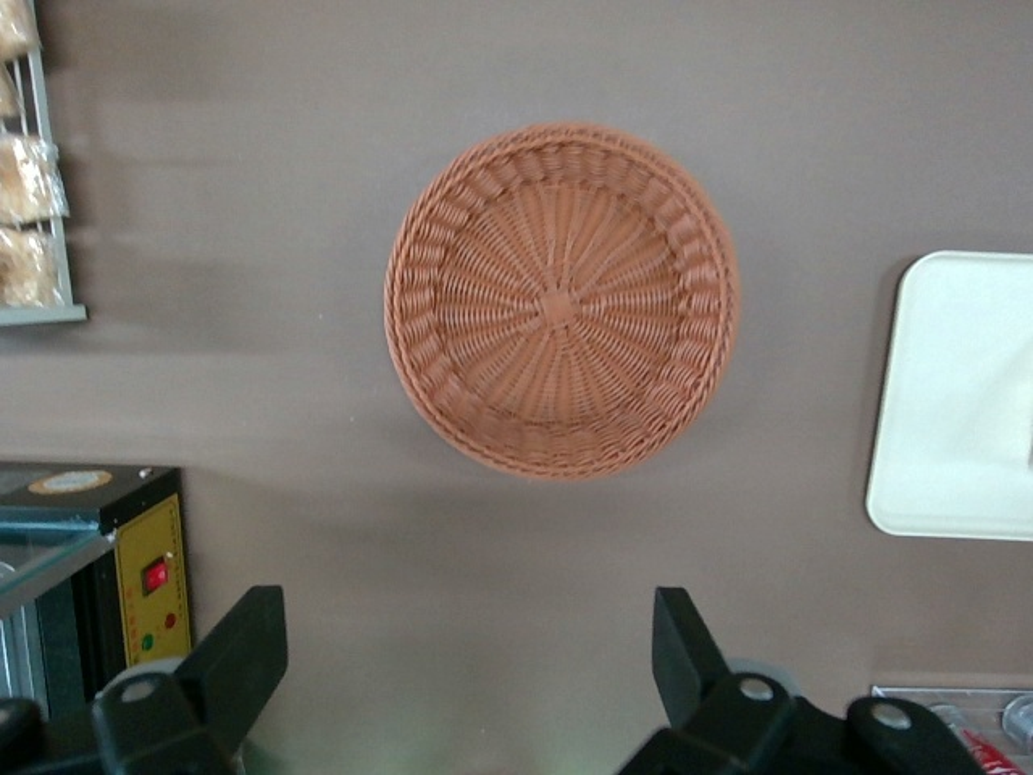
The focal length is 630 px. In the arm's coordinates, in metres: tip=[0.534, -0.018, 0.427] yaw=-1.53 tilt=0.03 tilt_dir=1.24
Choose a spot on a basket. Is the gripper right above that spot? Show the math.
Basket: pixel (560, 301)
Where the gripper would land: (519, 383)
Error right in the picture ≈ 0.038 m
Error up in the picture ≈ 0.074 m
Picture right, in the arm's axes = (cos(yaw), sin(yaw)) = (cos(-1.53), sin(-1.53)) = (0.041, -0.999)
Picture up, in the arm's axes = (-sin(yaw), cos(yaw)) = (0.999, 0.041)
Move = error right × picture right + error up × picture up = 0.038 × (0.041, -0.999) + 0.074 × (0.999, 0.041) = (0.075, -0.035) m
Target = tip + move = (0.534, -0.018) + (0.075, -0.035) = (0.609, -0.053) m
Length of the move = √(0.075² + (-0.035)²) = 0.083 m
Lined up (within 0.02 m)? 0.083 ≥ 0.02, so no
